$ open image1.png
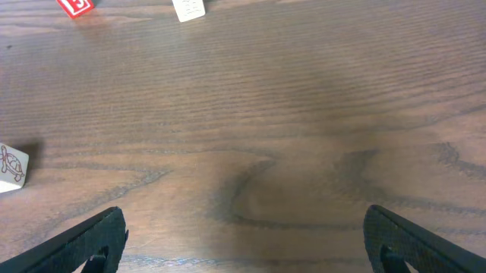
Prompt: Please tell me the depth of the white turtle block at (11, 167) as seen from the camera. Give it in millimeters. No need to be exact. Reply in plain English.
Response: It's about 189 mm away.

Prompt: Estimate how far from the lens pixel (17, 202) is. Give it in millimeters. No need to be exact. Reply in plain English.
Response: It's 191 mm away.

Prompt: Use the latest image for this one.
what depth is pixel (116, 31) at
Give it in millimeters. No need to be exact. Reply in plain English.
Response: 268 mm from the camera.

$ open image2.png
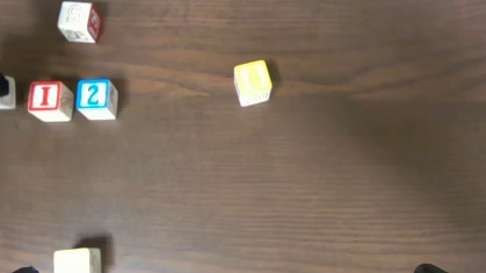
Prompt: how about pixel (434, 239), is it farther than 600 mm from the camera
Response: no

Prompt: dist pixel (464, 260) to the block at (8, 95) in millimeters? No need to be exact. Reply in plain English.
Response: Roughly 451 mm in a straight line.

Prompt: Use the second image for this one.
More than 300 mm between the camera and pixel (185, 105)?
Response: yes

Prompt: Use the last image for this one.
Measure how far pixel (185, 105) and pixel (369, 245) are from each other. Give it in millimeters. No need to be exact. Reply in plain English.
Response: That's roughly 220 mm.

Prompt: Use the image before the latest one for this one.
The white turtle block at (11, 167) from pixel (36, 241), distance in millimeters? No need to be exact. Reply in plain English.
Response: Around 61 mm.

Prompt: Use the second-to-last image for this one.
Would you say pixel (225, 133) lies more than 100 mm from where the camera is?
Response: yes

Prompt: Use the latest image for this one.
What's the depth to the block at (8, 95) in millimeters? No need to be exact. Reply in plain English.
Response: It's roughly 351 mm from the lens.

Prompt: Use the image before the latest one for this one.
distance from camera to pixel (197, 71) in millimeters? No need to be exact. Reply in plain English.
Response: Depth: 235 mm.

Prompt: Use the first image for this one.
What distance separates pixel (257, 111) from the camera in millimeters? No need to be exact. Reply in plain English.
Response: I'd say 211 mm.

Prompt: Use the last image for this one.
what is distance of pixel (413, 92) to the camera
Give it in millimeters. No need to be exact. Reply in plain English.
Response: I'd say 390 mm.

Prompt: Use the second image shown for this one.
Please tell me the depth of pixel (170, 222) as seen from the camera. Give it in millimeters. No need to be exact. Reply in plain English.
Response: That's 345 mm.

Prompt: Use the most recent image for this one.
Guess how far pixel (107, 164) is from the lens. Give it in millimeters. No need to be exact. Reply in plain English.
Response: About 359 mm.

